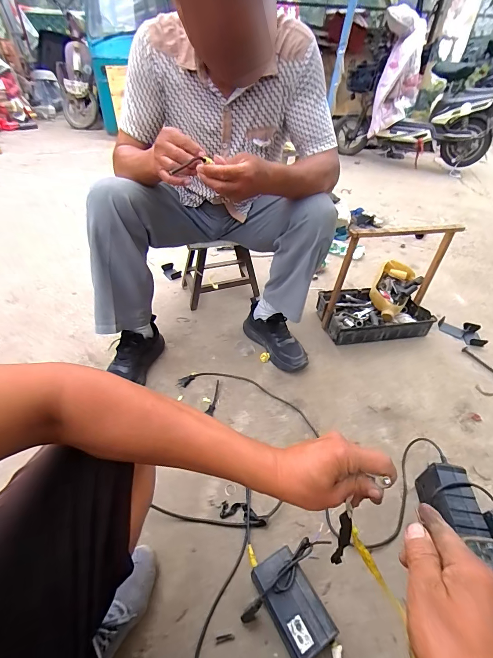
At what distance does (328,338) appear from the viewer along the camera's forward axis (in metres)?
1.045

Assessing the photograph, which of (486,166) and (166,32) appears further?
(486,166)

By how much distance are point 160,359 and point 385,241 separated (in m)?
1.160

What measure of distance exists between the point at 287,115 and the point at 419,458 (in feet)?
2.706

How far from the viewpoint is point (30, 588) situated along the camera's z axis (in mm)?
324

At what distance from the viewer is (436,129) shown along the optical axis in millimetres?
2041

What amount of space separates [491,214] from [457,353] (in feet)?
3.962

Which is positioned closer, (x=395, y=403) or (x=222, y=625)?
(x=222, y=625)

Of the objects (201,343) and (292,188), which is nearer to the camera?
(292,188)

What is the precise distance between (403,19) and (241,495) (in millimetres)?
2499

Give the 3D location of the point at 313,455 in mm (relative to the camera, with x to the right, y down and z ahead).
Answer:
(70, 132, 339)

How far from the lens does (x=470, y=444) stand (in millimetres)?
787

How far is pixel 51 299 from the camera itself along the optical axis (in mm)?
1101

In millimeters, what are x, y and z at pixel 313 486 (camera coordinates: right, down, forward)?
(68, 160, 327)

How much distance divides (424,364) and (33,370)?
99.1 centimetres

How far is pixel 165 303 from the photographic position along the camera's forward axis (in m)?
1.141

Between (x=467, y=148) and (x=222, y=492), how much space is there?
7.995ft

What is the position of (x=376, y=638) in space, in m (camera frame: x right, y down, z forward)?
(0.216, 0.514, 0.536)

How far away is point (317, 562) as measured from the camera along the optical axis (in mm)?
612

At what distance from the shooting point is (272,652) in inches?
20.48

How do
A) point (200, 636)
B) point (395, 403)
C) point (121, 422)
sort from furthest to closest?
point (395, 403) → point (200, 636) → point (121, 422)

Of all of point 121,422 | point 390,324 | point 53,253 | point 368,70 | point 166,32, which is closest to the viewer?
point 121,422

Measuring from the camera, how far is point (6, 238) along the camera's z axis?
1451 millimetres
